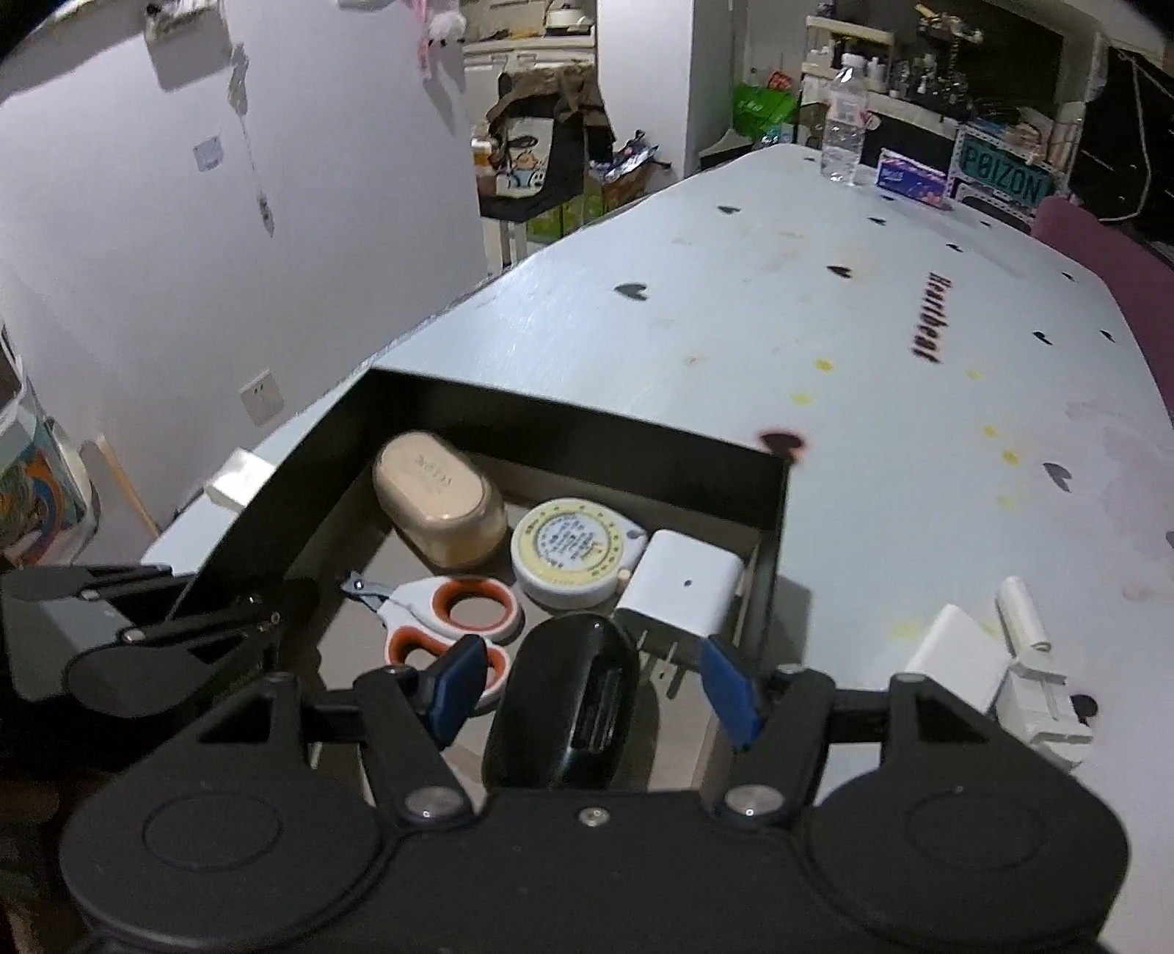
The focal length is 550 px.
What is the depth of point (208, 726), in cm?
6.2
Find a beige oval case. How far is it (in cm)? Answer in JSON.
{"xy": [441, 500], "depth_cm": 22.3}
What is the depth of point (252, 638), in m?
0.151
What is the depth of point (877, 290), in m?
0.443
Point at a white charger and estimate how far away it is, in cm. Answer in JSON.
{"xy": [687, 588], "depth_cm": 21.0}
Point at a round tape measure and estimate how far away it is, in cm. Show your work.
Pixel: (573, 555)
Opposite edges: (541, 608), (598, 503)
Apparent size = sqrt((598 - 541)^2 + (608 - 503)^2) = 119 px
True size ≈ 5.4 cm
Distance = focal length * true size / apparent size = 550 * 5.4 / 119 = 25.0 cm
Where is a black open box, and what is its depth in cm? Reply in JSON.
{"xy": [558, 426], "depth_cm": 22.9}
